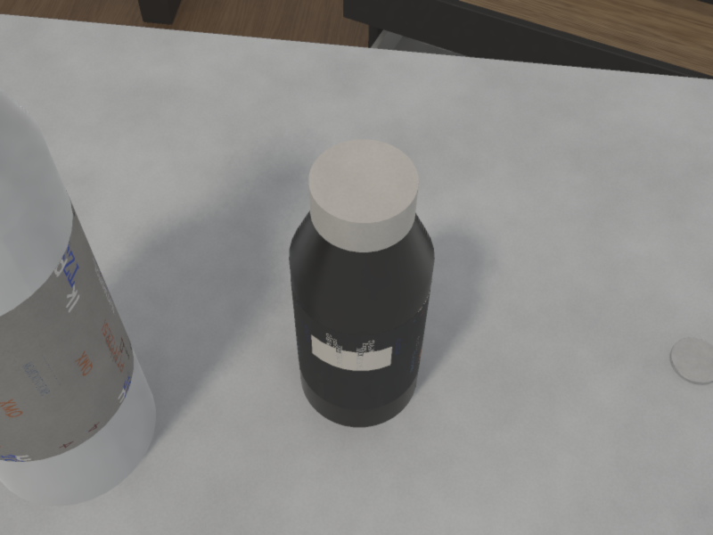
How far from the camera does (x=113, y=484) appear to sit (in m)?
0.292

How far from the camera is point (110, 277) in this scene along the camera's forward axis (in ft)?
1.131

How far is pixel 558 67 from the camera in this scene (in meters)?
0.420

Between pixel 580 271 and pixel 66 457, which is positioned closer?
pixel 66 457

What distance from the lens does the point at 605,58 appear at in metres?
0.974

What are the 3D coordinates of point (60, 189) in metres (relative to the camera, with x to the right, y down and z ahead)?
(-0.073, -0.019, 0.207)

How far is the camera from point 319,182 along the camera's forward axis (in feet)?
0.747

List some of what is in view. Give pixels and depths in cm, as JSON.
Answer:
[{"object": "bottle", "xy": [361, 283], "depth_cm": 23.8}]

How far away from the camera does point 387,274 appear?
23.8 cm

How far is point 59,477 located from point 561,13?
3.278 ft

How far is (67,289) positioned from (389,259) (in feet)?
0.283

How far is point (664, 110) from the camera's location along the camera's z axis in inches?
15.87

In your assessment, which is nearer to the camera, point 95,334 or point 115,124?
point 95,334

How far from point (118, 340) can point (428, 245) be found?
99 mm

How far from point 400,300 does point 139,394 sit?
10.1cm

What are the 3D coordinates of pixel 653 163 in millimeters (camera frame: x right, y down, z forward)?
(136, -47, 383)

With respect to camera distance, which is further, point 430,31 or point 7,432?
point 430,31

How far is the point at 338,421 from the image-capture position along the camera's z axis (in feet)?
1.005
